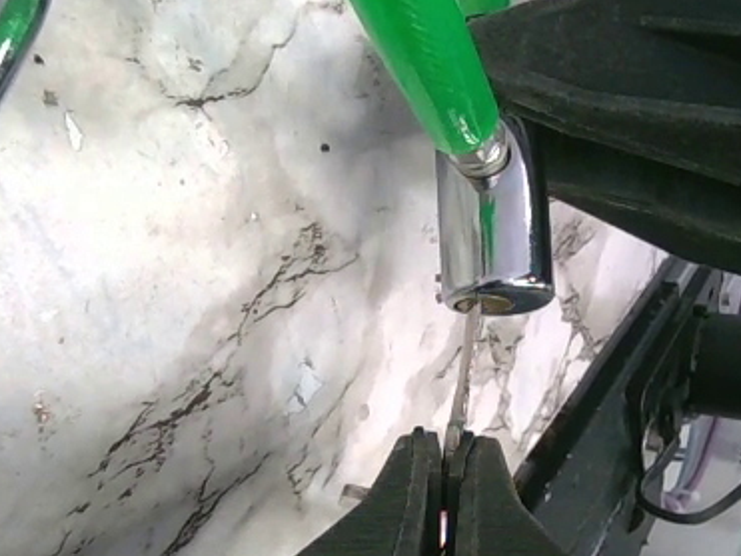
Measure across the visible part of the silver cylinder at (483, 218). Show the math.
Real span ≈ 2.0 cm
Edge pixels: (441, 222), (548, 214)
Span in the image = √((548 - 441)² + (222 - 214)²) = 107 px
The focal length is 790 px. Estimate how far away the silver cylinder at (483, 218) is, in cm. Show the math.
Distance = focal length · real span / span in the image = 790 · 2.0 / 107 = 14.8 cm
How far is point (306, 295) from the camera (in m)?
0.161
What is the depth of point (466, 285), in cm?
14.4
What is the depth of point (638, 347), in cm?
40.5
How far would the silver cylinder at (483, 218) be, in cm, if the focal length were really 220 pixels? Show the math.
Distance = focal length · real span / span in the image = 220 · 2.0 / 107 = 4.1 cm
